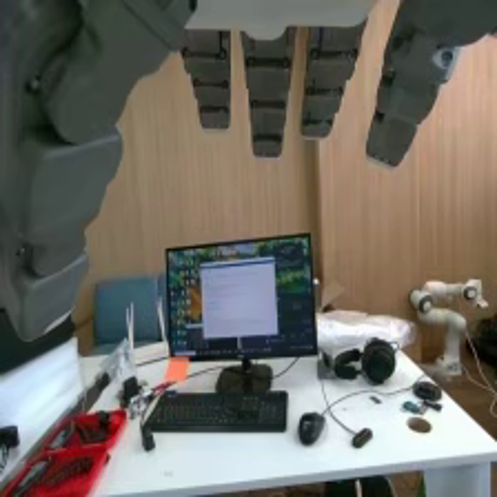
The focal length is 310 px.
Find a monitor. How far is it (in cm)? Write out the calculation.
Location: (251, 298)
Edges: (170, 314), (314, 306)
Size in pixels = √((314 − 170)² + (314 − 306)²) = 144 px
Physical size ≈ 52.8 cm
Depth = focal length × physical size ÷ size in pixels = 310 × 52.8 ÷ 144 = 113.7 cm
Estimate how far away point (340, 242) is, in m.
2.595
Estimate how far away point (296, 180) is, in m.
2.745
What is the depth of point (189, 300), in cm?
112.7
